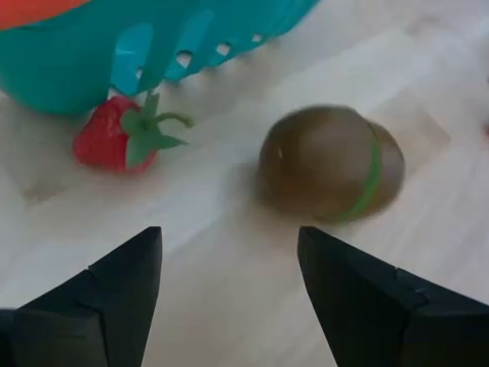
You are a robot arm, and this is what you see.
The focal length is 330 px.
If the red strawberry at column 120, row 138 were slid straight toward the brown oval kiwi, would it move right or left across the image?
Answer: right
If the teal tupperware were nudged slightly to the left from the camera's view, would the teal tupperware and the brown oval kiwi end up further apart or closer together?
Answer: further apart
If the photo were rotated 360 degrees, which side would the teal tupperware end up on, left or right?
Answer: left
